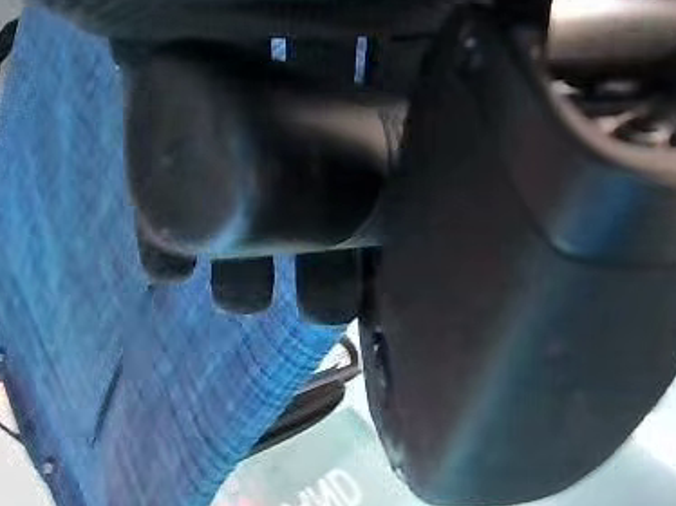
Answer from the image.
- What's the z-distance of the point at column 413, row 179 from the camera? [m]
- ~0.067 m
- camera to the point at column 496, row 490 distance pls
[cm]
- ~7.4 cm
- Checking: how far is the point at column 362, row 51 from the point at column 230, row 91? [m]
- ~0.022 m
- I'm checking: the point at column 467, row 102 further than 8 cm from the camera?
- No
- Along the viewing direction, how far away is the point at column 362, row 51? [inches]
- ~3.1 in
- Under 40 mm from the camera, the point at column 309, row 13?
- No
